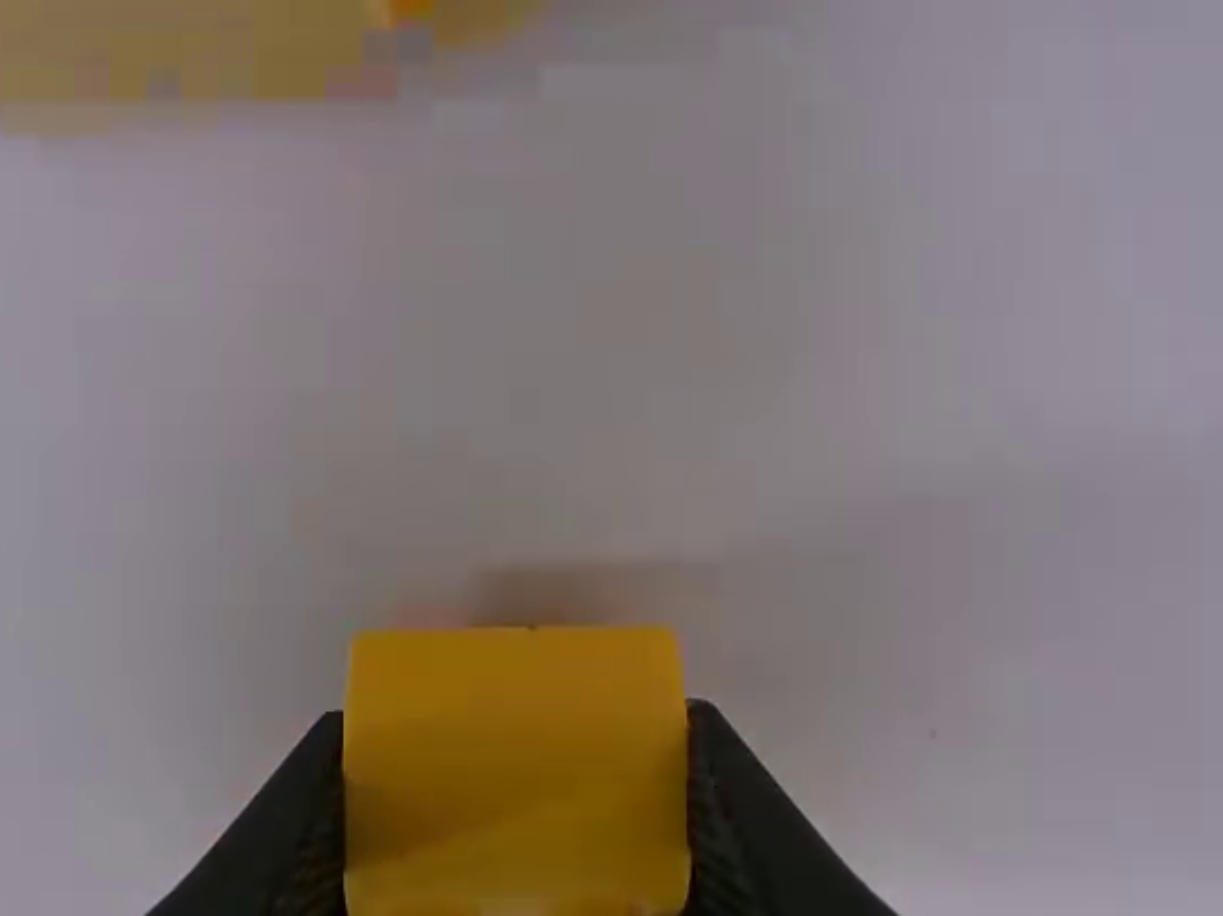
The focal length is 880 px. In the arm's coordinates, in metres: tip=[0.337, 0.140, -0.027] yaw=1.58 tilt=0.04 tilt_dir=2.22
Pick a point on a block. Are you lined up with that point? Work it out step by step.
Block: at (519, 784)
Spot straight below the gripper: (514, 757)
Error right in the picture ≈ 0.000 m
Error up in the picture ≈ 0.010 m, after correcting for the viewing angle (in raw pixels, the point is below the landing spot)
Picture right, in the arm's axes = (cos(yaw), sin(yaw)) = (cos(1.58), sin(1.58)) = (-0.009, 1.000)
Picture up, in the arm's axes = (-sin(yaw), cos(yaw)) = (-1.000, -0.009)
Move = error right * picture right + error up * picture up = 0.000 * (-0.009, 1.000) + 0.010 * (-1.000, -0.009) = (-0.010, 0.000) m
New position = tip + move = (0.337, 0.140) + (-0.010, 0.000) = (0.327, 0.140) m
Length of the move = sqrt((-0.010)^2 + 0.000^2) = 0.010 m
Lined up (within 0.02 m)? 0.010 < 0.02, so yes
